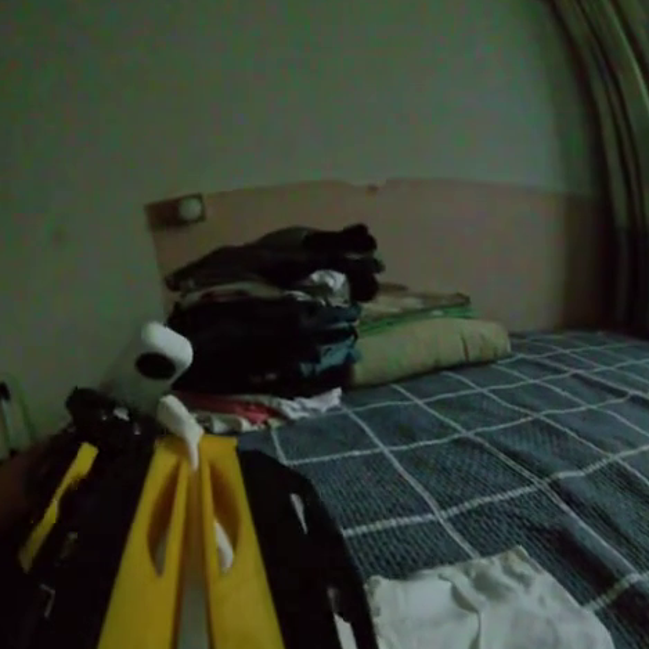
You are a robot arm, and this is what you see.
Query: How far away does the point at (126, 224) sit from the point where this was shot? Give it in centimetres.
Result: 139.3 centimetres
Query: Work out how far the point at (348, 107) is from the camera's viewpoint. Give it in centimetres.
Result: 159.9 centimetres
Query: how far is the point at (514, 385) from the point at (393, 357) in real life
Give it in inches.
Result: 13.9 inches
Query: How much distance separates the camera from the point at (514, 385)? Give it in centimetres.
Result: 106.1 centimetres
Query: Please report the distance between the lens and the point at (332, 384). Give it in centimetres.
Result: 97.5 centimetres
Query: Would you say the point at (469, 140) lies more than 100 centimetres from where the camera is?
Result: yes
